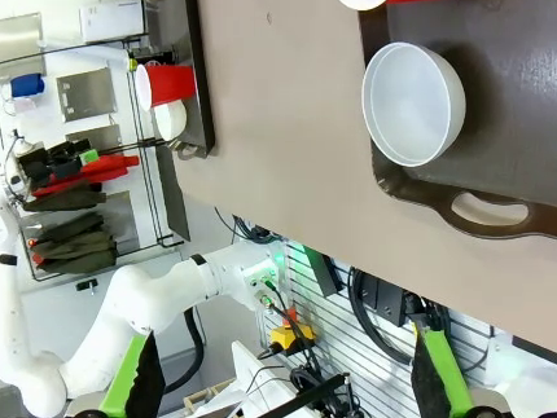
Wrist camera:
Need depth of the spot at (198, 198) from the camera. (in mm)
1137 millimetres
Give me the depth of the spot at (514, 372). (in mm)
586 millimetres
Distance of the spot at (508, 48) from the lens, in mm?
349 millimetres
